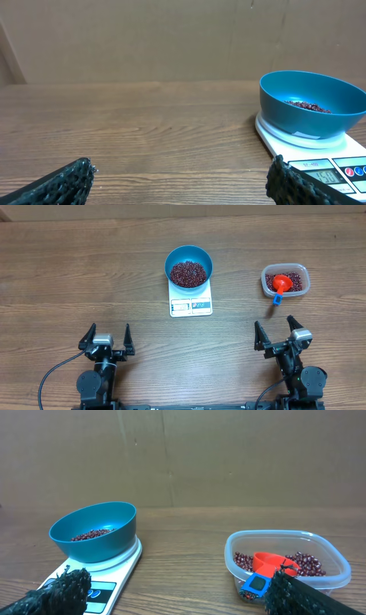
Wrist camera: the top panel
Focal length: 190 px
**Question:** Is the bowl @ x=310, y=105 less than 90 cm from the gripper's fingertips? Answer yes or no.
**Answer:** yes

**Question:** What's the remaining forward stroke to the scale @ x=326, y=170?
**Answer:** 13.2 cm

